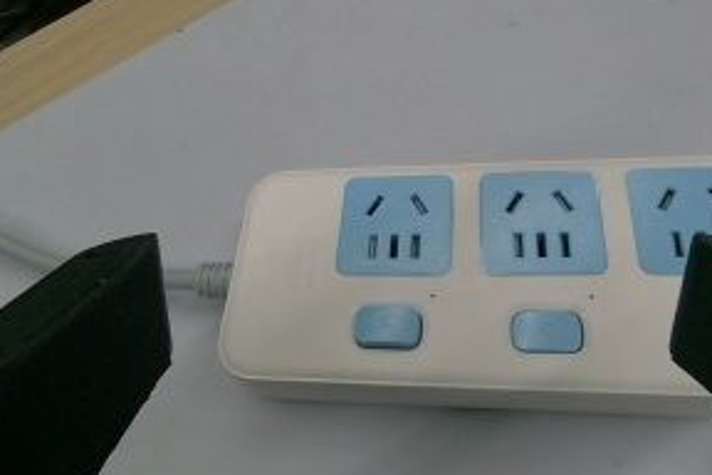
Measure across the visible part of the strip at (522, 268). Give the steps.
Actual size ≈ 7.1 cm
Edges: (522, 164), (522, 406)
Apparent size = 406 - 164 = 242 px
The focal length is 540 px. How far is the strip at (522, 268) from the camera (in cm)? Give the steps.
Depth = focal length * actual size / apparent size = 540 * 7.1 / 242 = 15.8 cm
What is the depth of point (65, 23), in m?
0.325
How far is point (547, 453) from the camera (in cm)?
15.3
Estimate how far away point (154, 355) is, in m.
0.088
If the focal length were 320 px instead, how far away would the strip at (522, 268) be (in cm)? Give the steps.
Depth = focal length * actual size / apparent size = 320 * 7.1 / 242 = 9.4 cm
